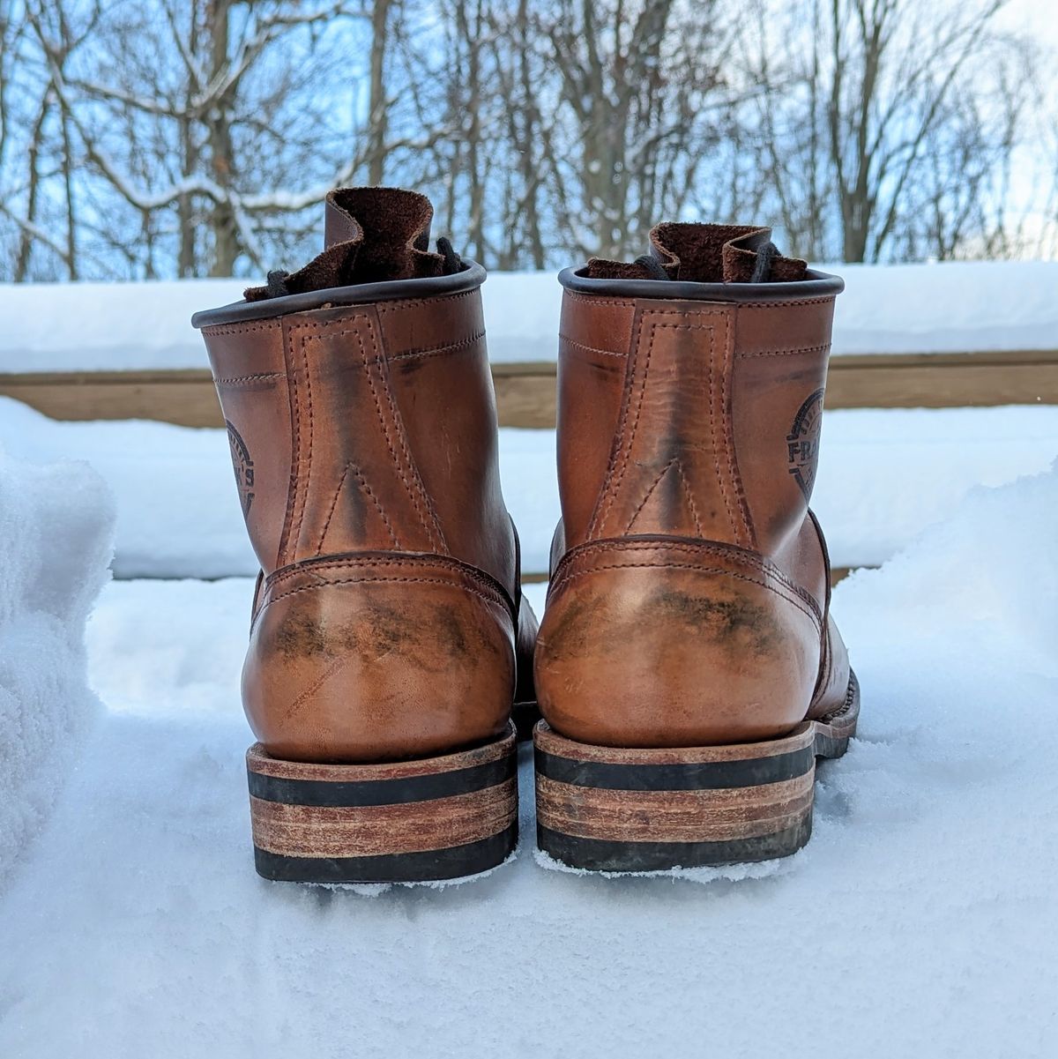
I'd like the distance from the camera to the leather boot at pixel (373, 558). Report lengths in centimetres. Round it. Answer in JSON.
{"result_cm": 44}
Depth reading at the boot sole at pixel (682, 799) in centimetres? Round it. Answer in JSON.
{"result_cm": 42}
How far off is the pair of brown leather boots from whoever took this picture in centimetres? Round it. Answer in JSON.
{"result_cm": 45}
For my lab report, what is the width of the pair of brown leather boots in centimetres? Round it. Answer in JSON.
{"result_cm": 20}
